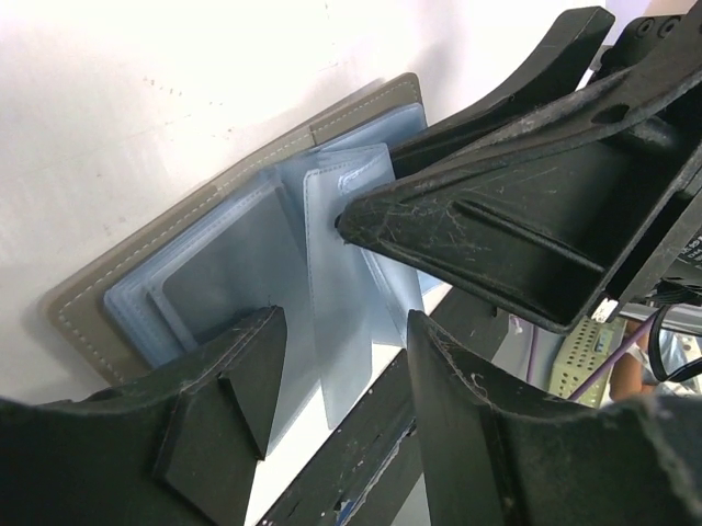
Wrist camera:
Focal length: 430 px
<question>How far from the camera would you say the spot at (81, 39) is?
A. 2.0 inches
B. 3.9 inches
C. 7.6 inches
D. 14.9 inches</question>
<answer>B.</answer>
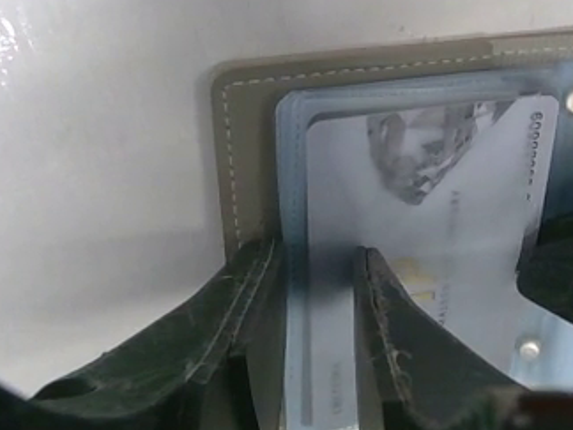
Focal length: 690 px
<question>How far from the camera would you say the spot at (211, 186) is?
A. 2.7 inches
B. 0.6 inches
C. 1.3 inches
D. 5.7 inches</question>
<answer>D.</answer>
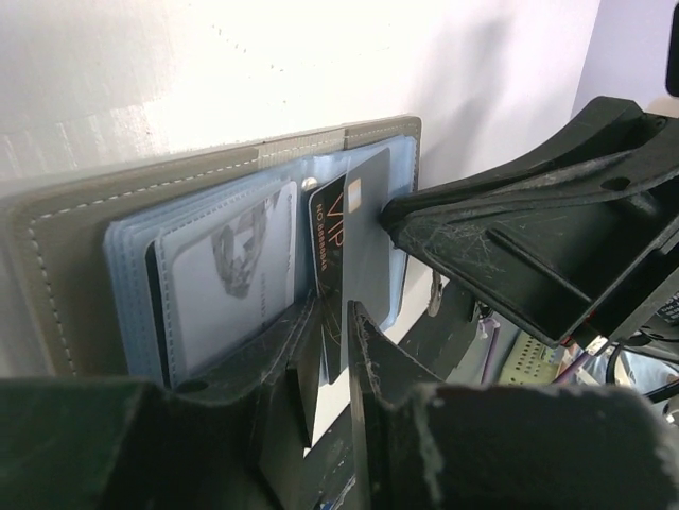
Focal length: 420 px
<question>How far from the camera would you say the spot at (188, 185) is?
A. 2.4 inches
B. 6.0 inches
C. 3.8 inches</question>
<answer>C.</answer>
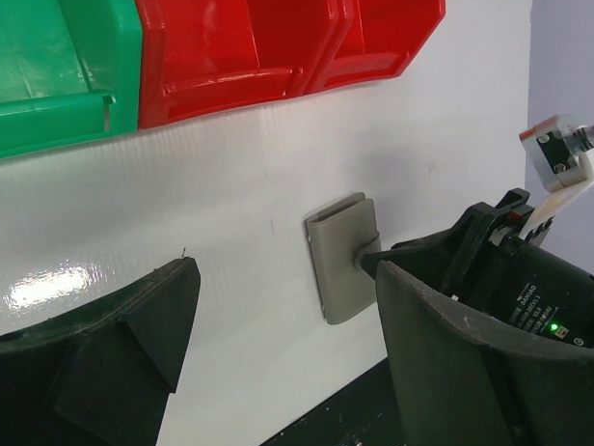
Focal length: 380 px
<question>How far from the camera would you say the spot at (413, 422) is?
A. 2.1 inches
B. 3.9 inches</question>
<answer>B.</answer>
